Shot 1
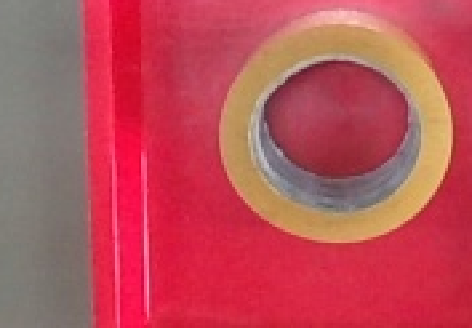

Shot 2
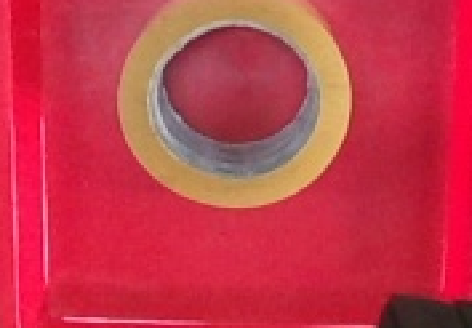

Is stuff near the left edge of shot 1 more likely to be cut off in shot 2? yes
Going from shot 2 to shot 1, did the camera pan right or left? left
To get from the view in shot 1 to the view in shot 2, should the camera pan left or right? right
